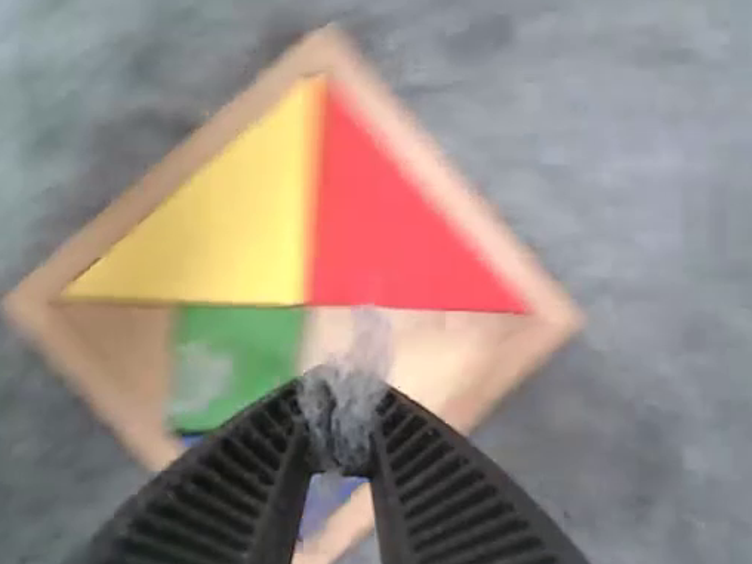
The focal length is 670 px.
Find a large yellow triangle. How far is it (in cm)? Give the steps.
Position in the image: (224, 240)
Edges: (187, 182), (292, 303)
Size in pixels = √((292 - 187)² + (303 - 182)²) = 160 px
Actual size ≈ 4.7 cm
Depth = focal length · actual size / size in pixels = 670 · 4.7 / 160 = 19.7 cm
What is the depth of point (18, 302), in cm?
19.0
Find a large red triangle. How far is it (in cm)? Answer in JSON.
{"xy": [390, 250], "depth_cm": 20.3}
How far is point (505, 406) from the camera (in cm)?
21.0
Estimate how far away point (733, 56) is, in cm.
22.4
